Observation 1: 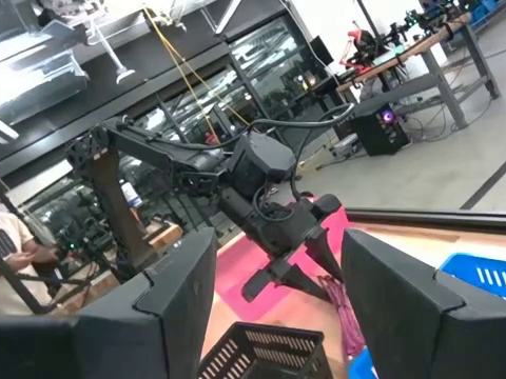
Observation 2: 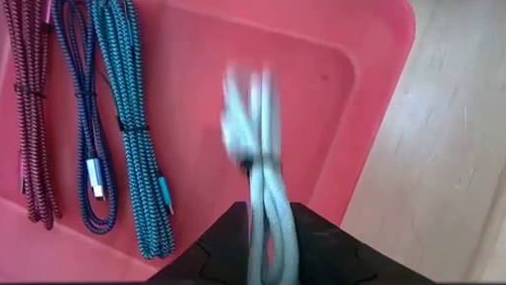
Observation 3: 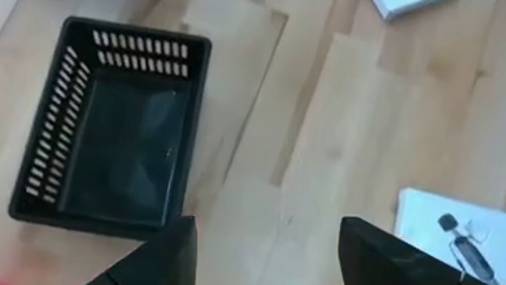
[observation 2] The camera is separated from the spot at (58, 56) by 0.2 metres.
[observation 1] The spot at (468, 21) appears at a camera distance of 3.0 metres.
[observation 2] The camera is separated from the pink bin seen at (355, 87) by 0.2 metres.
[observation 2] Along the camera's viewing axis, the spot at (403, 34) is 0.2 metres out.
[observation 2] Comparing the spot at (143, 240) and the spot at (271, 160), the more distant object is the spot at (143, 240).
